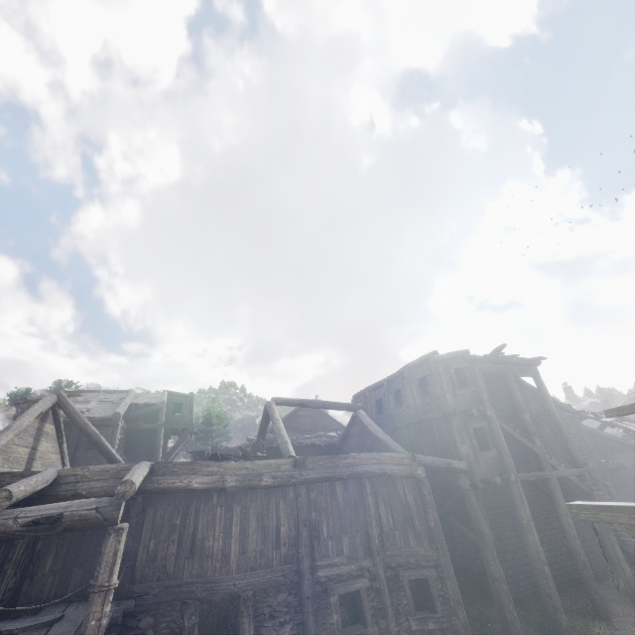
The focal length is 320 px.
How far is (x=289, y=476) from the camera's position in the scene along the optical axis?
411 inches

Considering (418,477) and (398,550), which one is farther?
(418,477)

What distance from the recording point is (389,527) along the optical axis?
423 inches

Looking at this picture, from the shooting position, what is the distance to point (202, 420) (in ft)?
144

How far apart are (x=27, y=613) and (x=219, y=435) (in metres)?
38.1

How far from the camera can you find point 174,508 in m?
9.12

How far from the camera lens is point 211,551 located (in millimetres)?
8930

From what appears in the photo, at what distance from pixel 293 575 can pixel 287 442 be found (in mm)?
4059

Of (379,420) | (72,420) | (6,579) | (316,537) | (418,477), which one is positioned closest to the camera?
(6,579)

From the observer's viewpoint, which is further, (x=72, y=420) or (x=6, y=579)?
(x=72, y=420)

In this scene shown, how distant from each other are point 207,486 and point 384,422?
12059 mm

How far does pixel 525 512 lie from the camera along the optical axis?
12984mm

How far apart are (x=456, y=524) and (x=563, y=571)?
21.7ft

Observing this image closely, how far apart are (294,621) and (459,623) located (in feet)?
17.7

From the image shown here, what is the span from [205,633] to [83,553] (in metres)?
6.37

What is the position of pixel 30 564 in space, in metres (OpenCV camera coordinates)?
(-6.96, 5.97, 7.69)

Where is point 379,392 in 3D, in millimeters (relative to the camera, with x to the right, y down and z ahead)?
(3912, 4726, 20031)

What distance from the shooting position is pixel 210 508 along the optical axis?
9.43 m

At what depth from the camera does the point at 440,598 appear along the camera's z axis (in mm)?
10180

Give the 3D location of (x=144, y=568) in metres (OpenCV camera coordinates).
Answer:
(-4.53, 6.55, 8.30)

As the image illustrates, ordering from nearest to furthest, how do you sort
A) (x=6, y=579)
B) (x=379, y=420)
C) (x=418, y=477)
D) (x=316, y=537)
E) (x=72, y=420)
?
(x=6, y=579) → (x=316, y=537) → (x=418, y=477) → (x=72, y=420) → (x=379, y=420)

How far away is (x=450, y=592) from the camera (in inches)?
405

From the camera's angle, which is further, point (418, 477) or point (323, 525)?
point (418, 477)
